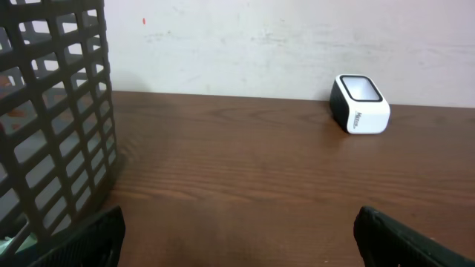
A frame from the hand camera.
closer to fingertips, the basket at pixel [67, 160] vs the white desktop scanner:
the basket
